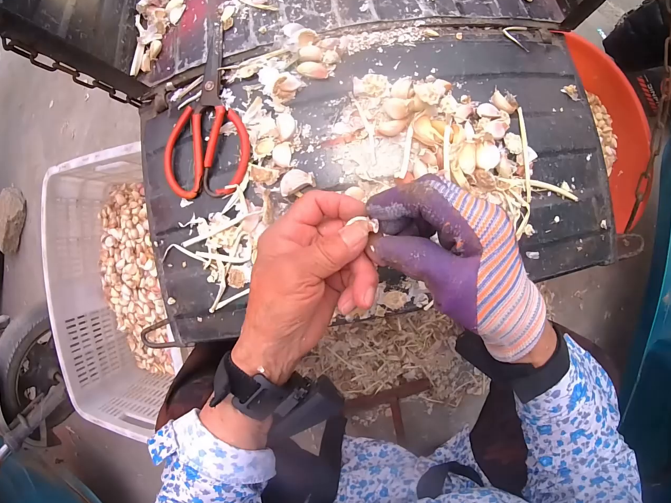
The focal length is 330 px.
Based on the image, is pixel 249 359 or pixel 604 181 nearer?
pixel 249 359

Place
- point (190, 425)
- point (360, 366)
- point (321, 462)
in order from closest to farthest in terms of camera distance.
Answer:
1. point (190, 425)
2. point (321, 462)
3. point (360, 366)

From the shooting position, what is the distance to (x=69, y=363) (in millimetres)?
489

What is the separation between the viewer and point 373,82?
11.28 inches

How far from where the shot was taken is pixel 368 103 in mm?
296

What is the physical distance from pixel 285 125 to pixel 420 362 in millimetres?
603

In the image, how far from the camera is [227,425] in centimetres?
21.1

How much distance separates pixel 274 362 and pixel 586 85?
960mm

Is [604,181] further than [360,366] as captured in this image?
No

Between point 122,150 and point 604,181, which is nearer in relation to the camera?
point 604,181

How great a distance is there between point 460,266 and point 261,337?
0.438ft

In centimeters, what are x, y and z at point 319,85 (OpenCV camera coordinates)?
(-1.7, -16.7, 29.9)

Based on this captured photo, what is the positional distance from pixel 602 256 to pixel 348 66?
14.21 inches

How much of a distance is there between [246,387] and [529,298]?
0.661ft

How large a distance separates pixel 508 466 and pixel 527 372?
0.200 m

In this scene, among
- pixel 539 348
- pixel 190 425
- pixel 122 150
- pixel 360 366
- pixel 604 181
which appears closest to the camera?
pixel 539 348

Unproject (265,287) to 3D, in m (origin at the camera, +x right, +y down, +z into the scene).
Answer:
(-0.044, 0.023, 0.202)

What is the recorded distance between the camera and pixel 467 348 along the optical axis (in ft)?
0.833

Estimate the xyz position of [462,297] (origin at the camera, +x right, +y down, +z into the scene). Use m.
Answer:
(0.072, 0.026, 0.173)

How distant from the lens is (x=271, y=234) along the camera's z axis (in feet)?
0.726

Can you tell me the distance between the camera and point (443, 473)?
0.291 m

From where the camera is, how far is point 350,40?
28.9 cm

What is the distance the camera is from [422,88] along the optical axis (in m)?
0.270
